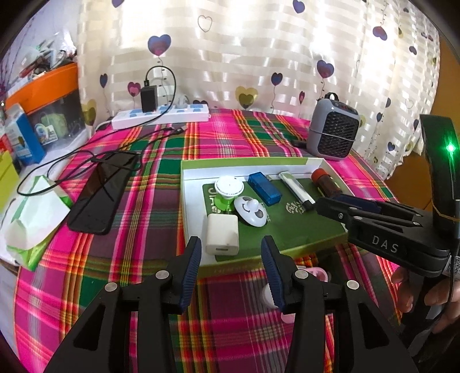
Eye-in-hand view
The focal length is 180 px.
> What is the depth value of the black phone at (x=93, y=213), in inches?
7.0 inches.
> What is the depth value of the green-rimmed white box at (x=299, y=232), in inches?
8.1 inches.
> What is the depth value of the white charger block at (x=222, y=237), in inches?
6.6 inches.
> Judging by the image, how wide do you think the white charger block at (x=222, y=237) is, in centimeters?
3.2 centimeters.
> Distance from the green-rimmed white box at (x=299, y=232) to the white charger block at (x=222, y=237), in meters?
0.101 meters.
